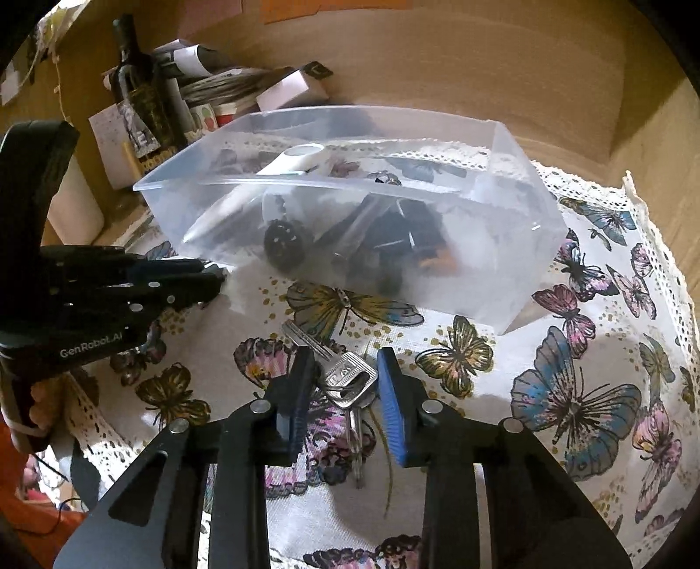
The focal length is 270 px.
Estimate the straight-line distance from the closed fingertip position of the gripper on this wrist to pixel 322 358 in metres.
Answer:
0.013

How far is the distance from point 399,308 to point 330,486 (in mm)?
99

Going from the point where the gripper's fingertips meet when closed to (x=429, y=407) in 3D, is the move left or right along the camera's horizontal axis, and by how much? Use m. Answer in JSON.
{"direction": "right", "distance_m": 0.026}

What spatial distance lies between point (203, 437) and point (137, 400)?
0.099 m

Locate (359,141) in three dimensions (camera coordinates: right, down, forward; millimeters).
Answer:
(19, -166, 269)

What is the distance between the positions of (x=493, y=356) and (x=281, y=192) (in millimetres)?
135

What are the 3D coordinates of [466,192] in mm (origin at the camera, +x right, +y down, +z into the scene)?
(118, -94, 228)

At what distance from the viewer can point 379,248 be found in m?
0.125

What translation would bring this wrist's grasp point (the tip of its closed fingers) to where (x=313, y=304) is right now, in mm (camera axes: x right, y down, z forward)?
(-18, -28, 25)

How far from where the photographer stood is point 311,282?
16.4cm

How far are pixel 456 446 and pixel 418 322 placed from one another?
87mm

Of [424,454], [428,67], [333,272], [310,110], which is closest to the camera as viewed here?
[424,454]

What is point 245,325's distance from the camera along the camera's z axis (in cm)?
15.1

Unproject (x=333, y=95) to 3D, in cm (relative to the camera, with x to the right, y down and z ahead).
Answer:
(-1.4, -28.0, 31.6)

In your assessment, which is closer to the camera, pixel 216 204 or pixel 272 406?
pixel 272 406

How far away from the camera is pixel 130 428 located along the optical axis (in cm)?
10.6

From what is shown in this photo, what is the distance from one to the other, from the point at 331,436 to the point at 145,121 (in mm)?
371

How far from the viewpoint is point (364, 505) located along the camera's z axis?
86 millimetres

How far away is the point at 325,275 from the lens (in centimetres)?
15.5

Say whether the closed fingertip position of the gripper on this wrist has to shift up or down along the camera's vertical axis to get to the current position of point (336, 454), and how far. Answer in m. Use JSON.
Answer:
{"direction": "down", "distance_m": 0.035}

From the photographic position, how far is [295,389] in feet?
0.287

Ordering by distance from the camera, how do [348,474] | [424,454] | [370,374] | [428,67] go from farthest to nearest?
1. [428,67]
2. [370,374]
3. [348,474]
4. [424,454]

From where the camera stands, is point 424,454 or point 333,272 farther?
point 333,272

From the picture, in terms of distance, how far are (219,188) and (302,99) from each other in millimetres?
241

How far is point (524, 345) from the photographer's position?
0.127 metres

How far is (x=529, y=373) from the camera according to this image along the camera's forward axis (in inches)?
4.55

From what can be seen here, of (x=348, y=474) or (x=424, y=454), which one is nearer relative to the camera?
(x=424, y=454)
